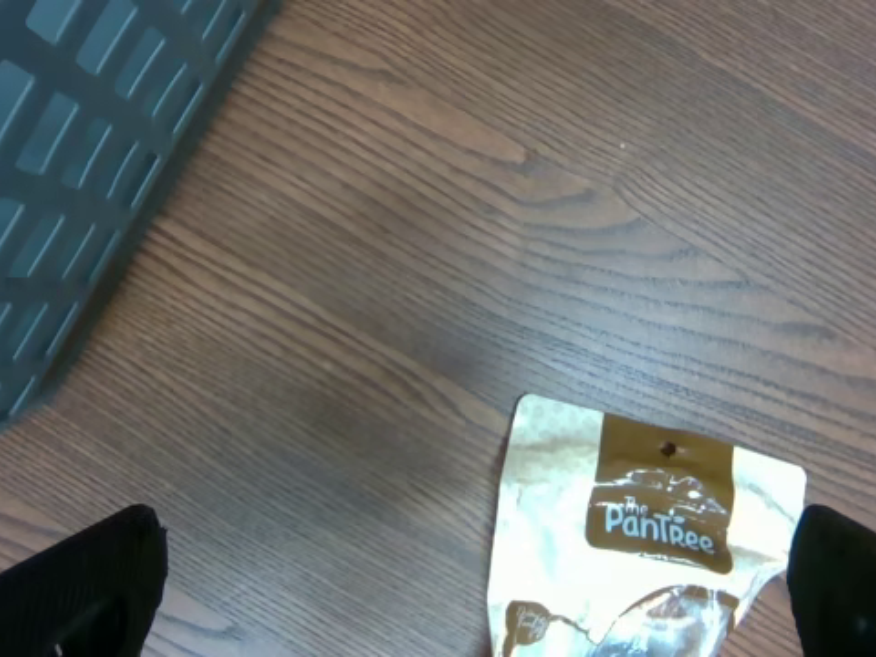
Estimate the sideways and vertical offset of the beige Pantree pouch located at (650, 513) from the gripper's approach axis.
Right: 8.8 cm, then down: 13.0 cm

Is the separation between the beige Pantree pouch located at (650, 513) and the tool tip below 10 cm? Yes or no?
No

